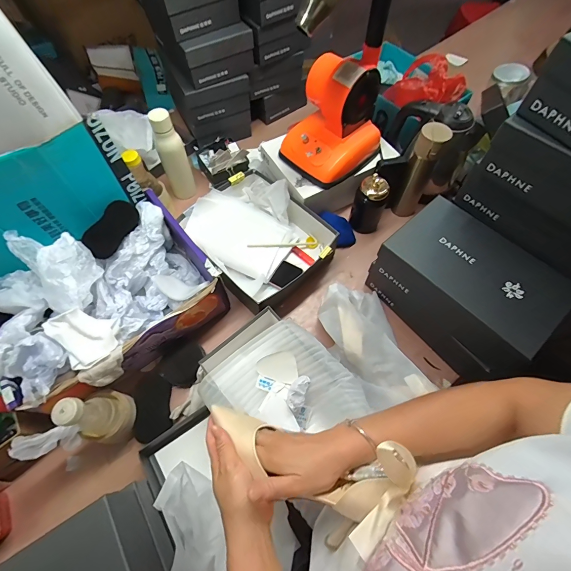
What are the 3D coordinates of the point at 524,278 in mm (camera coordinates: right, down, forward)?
(417, -12, 554)

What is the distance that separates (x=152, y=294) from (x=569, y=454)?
65.9 cm

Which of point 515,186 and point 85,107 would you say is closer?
point 515,186

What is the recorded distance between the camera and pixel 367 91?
691 millimetres

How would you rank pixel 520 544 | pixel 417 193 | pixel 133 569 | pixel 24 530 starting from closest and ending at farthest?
1. pixel 520 544
2. pixel 133 569
3. pixel 24 530
4. pixel 417 193

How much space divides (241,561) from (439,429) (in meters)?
0.248

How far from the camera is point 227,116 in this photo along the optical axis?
92.3 centimetres

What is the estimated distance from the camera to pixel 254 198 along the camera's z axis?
2.637 ft

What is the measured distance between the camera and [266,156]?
841mm

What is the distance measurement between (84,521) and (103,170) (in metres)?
0.570

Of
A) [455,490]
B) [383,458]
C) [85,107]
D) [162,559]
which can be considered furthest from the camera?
[85,107]

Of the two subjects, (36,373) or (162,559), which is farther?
(36,373)

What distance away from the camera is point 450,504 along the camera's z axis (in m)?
0.242

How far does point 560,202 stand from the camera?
0.481m

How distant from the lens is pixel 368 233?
83.2 centimetres

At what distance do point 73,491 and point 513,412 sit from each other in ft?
2.416

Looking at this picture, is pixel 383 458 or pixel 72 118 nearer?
pixel 383 458

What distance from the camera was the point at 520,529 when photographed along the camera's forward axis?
200 mm

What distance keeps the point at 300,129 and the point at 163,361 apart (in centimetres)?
61.4

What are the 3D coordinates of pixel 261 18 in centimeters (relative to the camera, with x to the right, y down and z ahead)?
(-5.7, -64.4, 76.7)

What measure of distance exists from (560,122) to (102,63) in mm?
2702

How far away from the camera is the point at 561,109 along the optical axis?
0.432 metres

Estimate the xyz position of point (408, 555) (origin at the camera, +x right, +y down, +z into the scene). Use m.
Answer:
(0.095, 0.209, 0.246)
